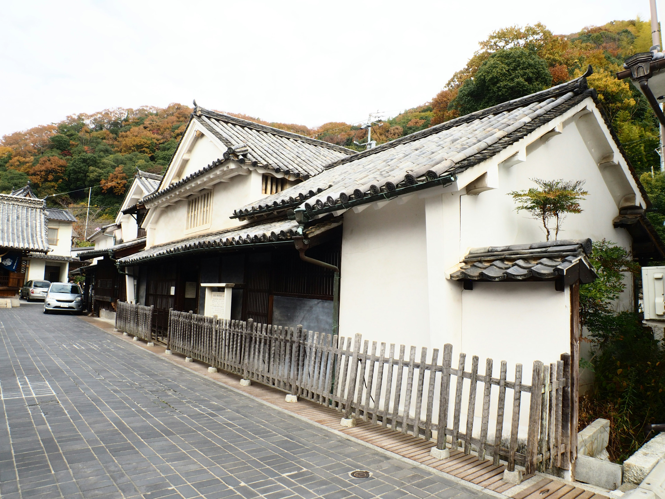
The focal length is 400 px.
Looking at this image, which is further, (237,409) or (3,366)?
(3,366)

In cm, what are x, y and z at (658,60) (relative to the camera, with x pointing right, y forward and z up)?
(508, 623, 295)

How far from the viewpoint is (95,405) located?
6496 mm

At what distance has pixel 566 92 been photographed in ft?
25.0

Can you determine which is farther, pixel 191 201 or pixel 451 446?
pixel 191 201

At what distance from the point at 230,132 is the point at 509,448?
12.8m

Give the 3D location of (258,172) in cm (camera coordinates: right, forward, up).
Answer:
(-219, 1177, 226)

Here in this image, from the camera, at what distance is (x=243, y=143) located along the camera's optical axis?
13023mm

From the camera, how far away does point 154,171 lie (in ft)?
149

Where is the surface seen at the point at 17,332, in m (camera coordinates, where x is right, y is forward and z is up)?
(-11.82, 14.97, -3.11)

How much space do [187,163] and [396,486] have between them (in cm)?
1493

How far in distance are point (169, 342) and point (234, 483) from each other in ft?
29.0

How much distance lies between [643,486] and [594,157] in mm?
7670

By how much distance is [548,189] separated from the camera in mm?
6438

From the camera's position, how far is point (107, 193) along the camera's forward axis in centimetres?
4884

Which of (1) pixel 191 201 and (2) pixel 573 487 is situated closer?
(2) pixel 573 487

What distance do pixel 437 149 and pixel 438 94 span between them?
27285mm

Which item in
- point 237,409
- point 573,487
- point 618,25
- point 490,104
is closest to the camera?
point 573,487

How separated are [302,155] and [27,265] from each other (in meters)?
36.1

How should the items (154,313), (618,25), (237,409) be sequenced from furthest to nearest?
(618,25) → (154,313) → (237,409)

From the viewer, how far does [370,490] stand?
390cm

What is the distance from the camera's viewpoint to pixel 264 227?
31.6ft

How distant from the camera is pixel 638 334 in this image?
8.20 meters
